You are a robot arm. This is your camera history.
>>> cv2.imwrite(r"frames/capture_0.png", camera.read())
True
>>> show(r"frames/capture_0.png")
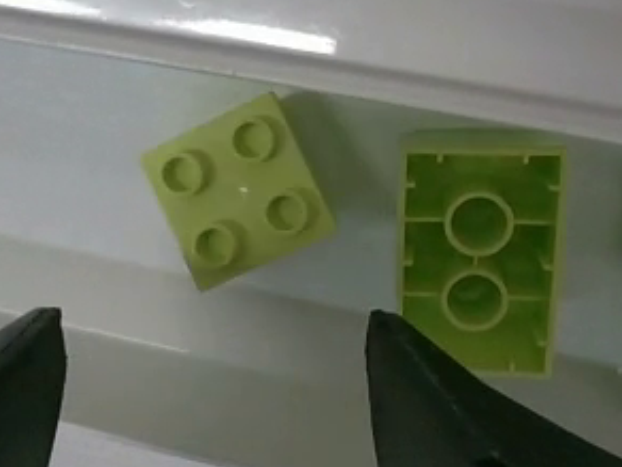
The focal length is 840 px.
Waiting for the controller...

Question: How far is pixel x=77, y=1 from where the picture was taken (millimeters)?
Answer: 185

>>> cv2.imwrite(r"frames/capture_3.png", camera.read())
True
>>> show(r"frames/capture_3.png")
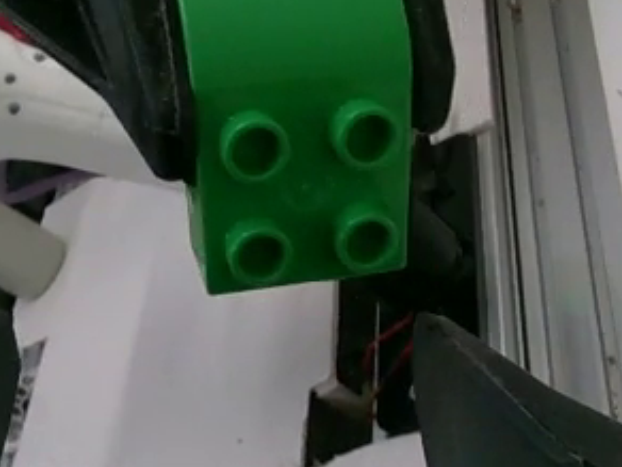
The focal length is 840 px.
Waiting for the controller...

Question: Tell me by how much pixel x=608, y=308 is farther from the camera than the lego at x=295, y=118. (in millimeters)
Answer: 335

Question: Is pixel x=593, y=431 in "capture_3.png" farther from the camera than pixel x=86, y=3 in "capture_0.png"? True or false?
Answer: false

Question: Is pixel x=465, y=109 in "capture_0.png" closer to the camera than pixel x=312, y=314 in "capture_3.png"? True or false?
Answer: true

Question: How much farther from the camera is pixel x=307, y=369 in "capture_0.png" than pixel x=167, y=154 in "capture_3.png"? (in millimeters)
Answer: 87

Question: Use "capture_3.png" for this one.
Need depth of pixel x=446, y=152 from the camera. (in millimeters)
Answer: 570

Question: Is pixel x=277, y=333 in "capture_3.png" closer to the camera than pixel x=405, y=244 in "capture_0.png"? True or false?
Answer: false

